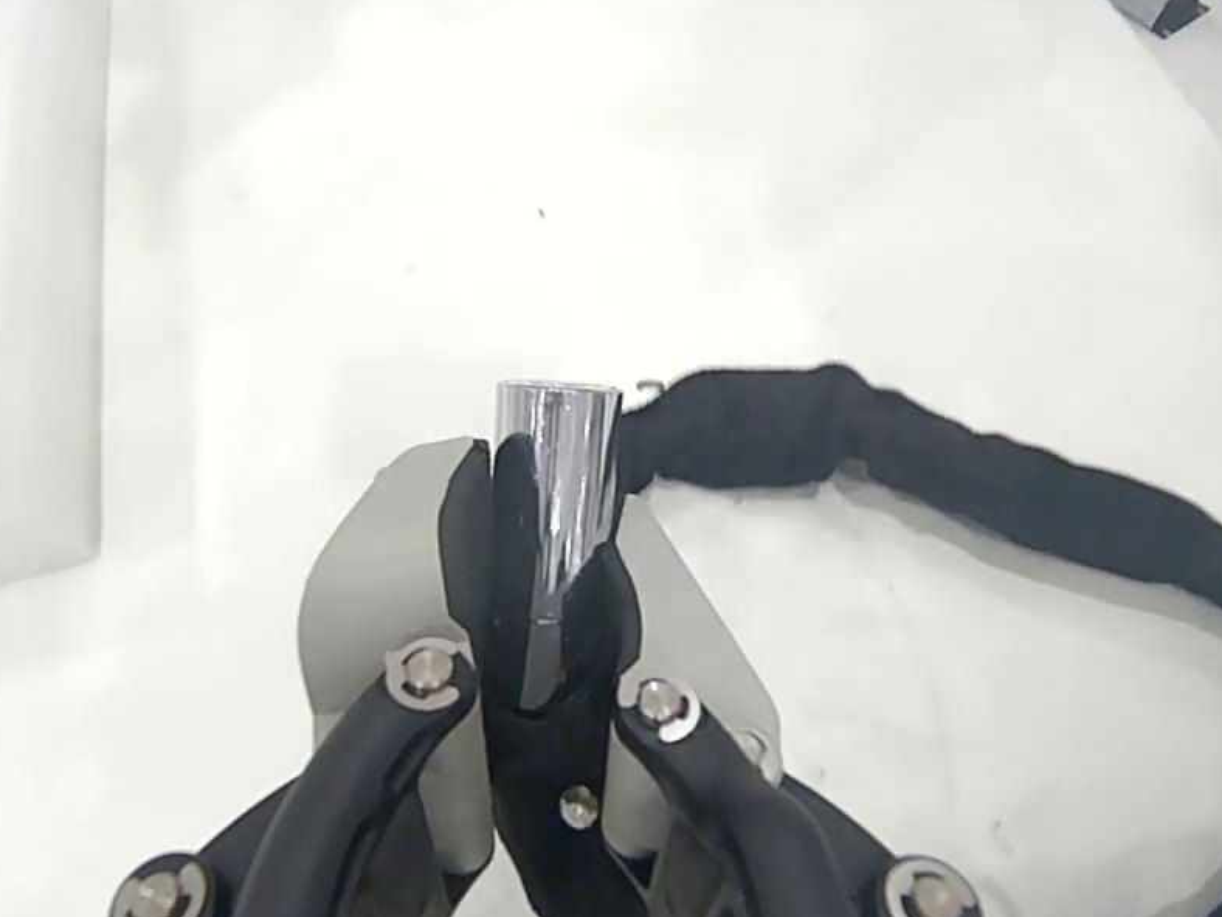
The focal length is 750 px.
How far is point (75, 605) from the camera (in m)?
0.206
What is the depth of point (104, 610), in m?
0.205
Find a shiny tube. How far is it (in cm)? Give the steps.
Position in the image: (552, 433)
Opposite edges: (543, 704), (559, 383)
Size in the image = sqrt((559 - 543)^2 + (704 - 383)^2) = 321 px
Actual size ≈ 4.8 cm
Distance = focal length * actual size / size in the image = 750 * 4.8 / 321 = 11.2 cm
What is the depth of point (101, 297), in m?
0.249
